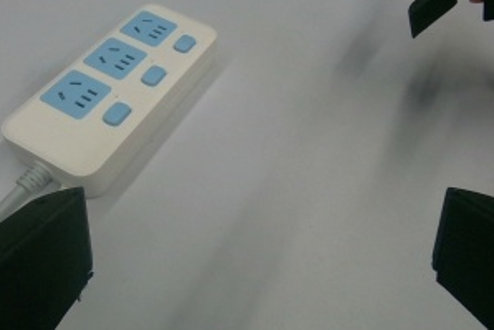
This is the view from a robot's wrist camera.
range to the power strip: 22 centimeters.
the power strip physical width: 7 centimeters.
